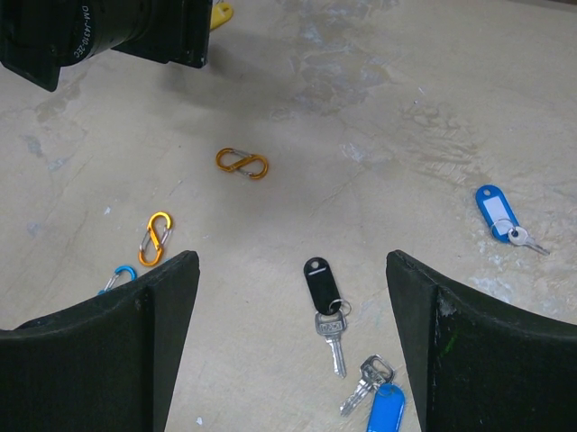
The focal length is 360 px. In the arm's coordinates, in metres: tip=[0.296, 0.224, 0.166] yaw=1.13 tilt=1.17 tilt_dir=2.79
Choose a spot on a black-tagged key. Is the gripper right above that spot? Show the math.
Black-tagged key: at (321, 283)
Spot straight below the gripper: (327, 286)
Offset right in the picture ≈ -0.005 m
Offset up in the picture ≈ 0.003 m
Picture right, in the arm's axes = (cos(yaw), sin(yaw)) = (cos(1.13), sin(1.13)) = (0.427, 0.904)
Picture up, in the arm's axes = (-sin(yaw), cos(yaw)) = (-0.904, 0.427)
Move = offset right × picture right + offset up × picture up = -0.005 × (0.427, 0.904) + 0.003 × (-0.904, 0.427) = (-0.005, -0.003) m
New position = tip + move = (0.296, 0.224) + (-0.005, -0.003) = (0.291, 0.221) m
Length of the move = √((-0.005)² + (-0.003)²) = 0.006 m
Lined up (within 0.02 m)? 0.006 < 0.02, so yes
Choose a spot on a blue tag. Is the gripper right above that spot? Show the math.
Blue tag: at (385, 418)
Spot straight below the gripper: (327, 286)
Offset right in the picture ≈ 0.040 m
Offset up in the picture ≈ -0.097 m
Picture right, in the arm's axes = (cos(yaw), sin(yaw)) = (cos(1.13), sin(1.13)) = (0.427, 0.904)
Picture up, in the arm's axes = (-sin(yaw), cos(yaw)) = (-0.904, 0.427)
Move = offset right × picture right + offset up × picture up = 0.040 × (0.427, 0.904) + (-0.097) × (-0.904, 0.427) = (0.105, -0.005) m
New position = tip + move = (0.296, 0.224) + (0.105, -0.005) = (0.401, 0.219) m
Length of the move = √(0.105² + (-0.005)²) = 0.105 m
Lined up (within 0.02 m)? 0.105 ≥ 0.02, so no
